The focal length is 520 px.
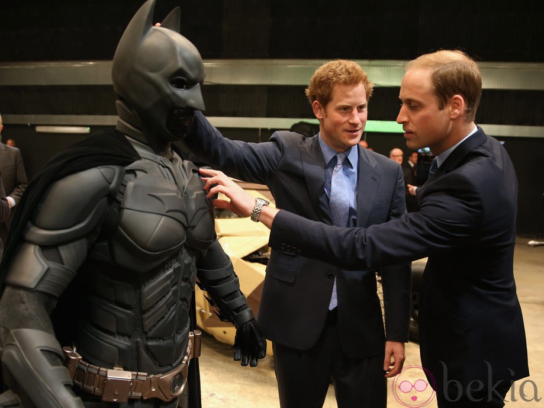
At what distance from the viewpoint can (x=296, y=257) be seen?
1.94 metres

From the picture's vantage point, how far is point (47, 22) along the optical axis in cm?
815

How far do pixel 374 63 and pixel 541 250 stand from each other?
4051mm

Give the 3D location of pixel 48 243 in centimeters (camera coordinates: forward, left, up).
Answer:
(120, 52, -9)

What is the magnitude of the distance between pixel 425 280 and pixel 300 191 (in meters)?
0.55

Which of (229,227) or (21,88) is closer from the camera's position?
(229,227)

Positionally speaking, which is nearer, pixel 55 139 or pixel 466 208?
pixel 466 208

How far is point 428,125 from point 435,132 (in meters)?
0.04

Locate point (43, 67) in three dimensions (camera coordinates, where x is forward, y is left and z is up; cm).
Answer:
(881, 389, 233)

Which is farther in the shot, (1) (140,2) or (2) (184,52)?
(1) (140,2)

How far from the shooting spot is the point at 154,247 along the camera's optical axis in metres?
1.33

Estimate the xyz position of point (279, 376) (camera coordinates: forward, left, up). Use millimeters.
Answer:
(1992, -29, -657)

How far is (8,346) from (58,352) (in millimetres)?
106

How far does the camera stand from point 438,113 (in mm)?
1696

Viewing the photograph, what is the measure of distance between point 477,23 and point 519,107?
1790mm

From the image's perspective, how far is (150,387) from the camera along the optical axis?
141 cm

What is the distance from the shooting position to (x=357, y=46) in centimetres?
758

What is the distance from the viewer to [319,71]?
6.23ft

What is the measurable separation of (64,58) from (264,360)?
6358 millimetres

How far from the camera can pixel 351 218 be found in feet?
6.28

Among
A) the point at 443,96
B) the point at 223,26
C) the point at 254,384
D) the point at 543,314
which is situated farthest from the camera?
the point at 223,26

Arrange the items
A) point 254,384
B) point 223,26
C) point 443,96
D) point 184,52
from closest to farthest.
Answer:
point 184,52 → point 443,96 → point 254,384 → point 223,26

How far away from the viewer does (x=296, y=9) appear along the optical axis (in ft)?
24.7
